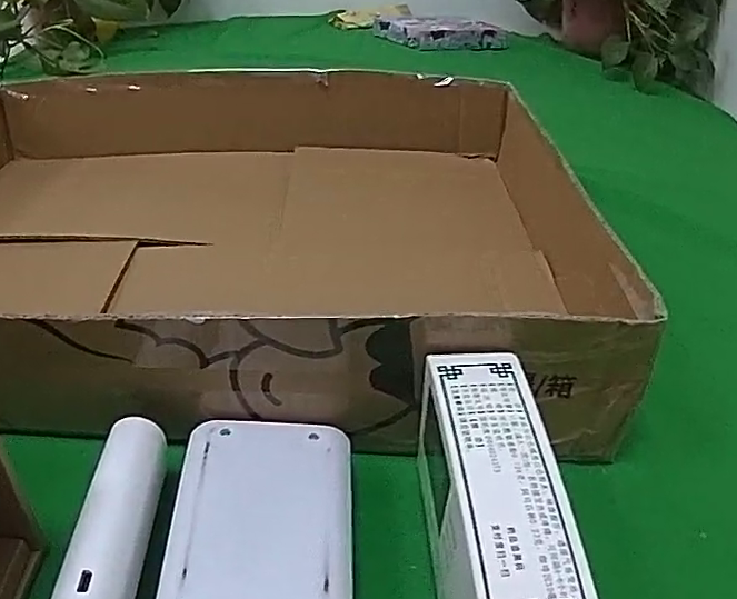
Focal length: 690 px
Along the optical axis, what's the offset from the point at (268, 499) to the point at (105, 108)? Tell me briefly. Looks like 313 millimetres.
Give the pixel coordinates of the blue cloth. This photo doesn't show any blue cloth.
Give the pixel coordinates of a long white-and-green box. (516, 583)
